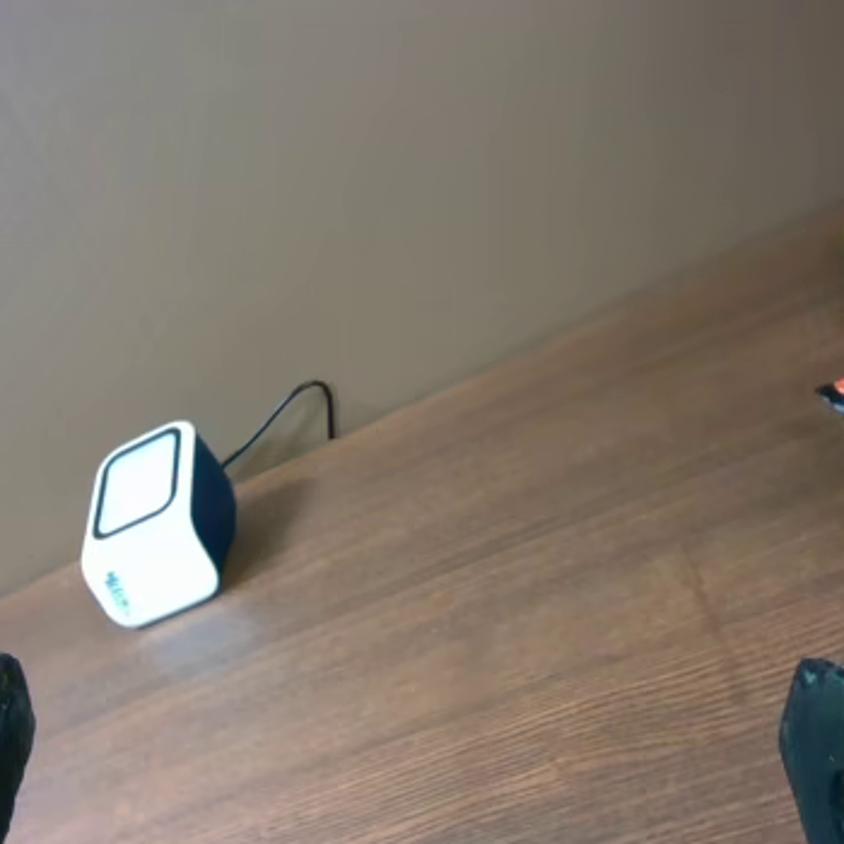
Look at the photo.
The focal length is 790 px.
How much jaw opening does the white barcode scanner require?
approx. 0.114 m
depth of the white barcode scanner
approx. 0.526 m
